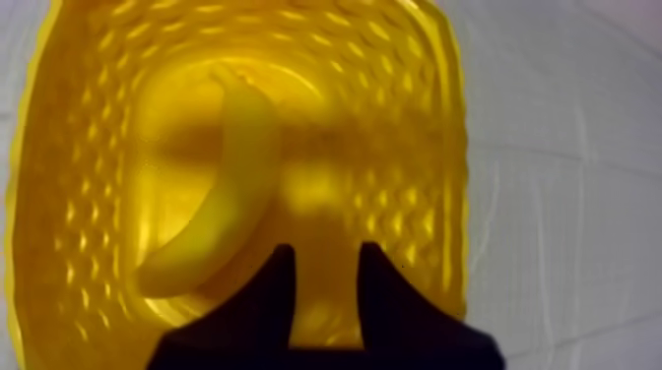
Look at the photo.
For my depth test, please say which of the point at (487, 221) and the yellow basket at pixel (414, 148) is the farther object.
the point at (487, 221)
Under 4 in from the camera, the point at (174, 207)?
no
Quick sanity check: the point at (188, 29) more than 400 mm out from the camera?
no
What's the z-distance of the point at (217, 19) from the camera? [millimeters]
188 mm
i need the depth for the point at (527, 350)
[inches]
10.9 in
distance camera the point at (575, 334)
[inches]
11.6 in
